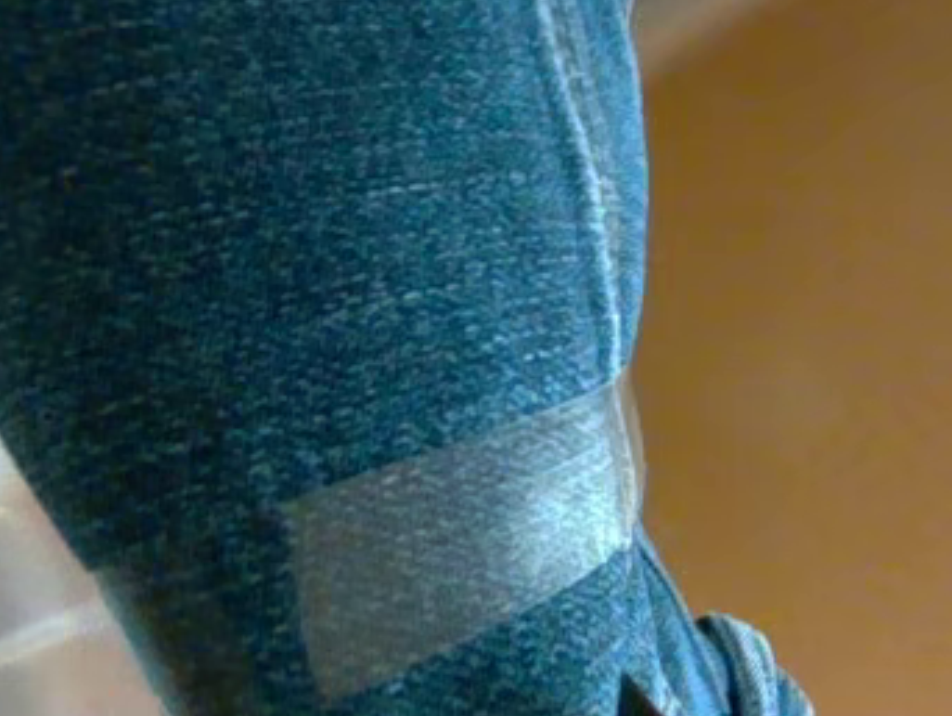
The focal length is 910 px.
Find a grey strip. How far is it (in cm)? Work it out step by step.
Pixel: (435, 544)
Endpoints: (440, 453), (501, 623)
Span in the image = sqrt((501 - 440)^2 + (623 - 453)^2) = 181 px
True span: about 1.3 cm
Depth = focal length * true span / span in the image = 910 * 1.3 / 181 = 6.5 cm
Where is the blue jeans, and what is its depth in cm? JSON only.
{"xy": [243, 73], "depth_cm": 5.9}
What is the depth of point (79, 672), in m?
0.451
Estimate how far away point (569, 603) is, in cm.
6.7
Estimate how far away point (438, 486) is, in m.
0.064
